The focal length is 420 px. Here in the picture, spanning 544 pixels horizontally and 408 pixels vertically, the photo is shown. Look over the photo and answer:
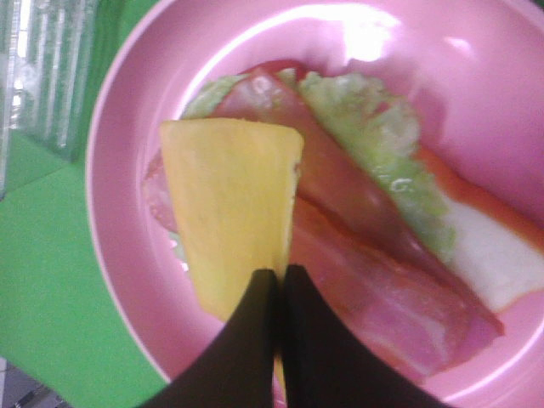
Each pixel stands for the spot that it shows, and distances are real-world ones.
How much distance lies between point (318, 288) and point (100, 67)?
0.154m

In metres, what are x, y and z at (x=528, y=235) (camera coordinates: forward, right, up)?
(0.134, 0.080, -0.015)

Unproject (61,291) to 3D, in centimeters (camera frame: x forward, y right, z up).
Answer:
(28.6, -14.0, -6.9)

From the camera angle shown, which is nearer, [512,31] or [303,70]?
[512,31]

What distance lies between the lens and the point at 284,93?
0.476 feet

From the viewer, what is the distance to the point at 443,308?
138 mm

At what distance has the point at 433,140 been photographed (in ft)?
0.492

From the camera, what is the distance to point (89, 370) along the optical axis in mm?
299

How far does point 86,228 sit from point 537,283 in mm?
229

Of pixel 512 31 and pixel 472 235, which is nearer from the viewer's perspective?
pixel 512 31

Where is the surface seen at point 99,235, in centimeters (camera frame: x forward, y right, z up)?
(20.0, -8.1, -2.2)

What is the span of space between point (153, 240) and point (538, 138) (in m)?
0.168

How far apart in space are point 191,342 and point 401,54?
0.164m

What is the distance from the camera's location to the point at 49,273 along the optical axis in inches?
11.23

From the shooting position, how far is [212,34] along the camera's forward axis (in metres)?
0.169

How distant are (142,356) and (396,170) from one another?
20.9cm

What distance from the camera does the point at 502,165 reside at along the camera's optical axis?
0.141 metres

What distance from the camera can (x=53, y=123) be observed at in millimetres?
238

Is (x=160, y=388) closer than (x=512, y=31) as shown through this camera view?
No

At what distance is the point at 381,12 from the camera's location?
0.145 metres

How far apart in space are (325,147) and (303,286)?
0.055m

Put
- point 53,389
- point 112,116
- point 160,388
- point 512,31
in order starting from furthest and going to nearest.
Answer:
point 53,389 > point 160,388 > point 112,116 > point 512,31

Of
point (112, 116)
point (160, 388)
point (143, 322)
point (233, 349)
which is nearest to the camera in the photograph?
point (233, 349)
